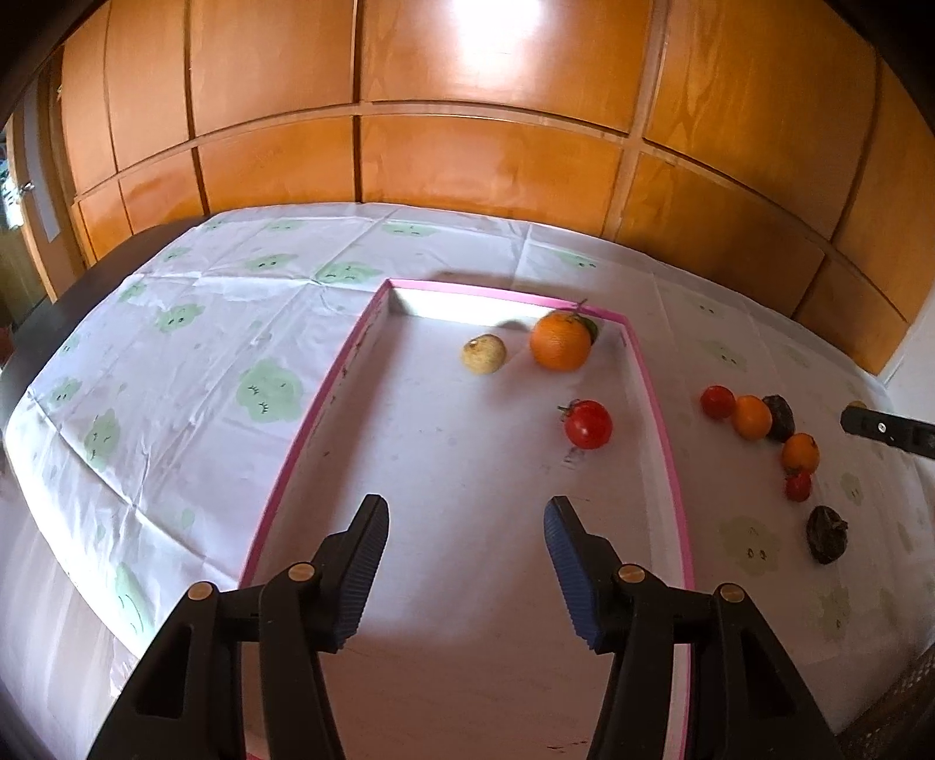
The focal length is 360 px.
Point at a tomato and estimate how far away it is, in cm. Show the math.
Position in the image: (589, 424)
Endpoints: (575, 399), (599, 448)
Apparent size = sqrt((599 - 575)**2 + (448 - 399)**2) = 55 px
True size ~ 3.1 cm
Depth = focal length * true size / apparent size = 360 * 3.1 / 55 = 20.3 cm
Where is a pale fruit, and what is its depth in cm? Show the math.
Position in the image: (484, 352)
Endpoints: (463, 364), (505, 345)
Apparent size = sqrt((505 - 463)**2 + (364 - 345)**2) = 46 px
True size ~ 2.9 cm
Depth = focal length * true size / apparent size = 360 * 2.9 / 46 = 22.7 cm
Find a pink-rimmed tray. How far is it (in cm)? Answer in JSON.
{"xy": [655, 410], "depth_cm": 19.3}
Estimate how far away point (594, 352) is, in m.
0.261
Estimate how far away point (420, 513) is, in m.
0.171
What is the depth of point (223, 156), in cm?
42.5
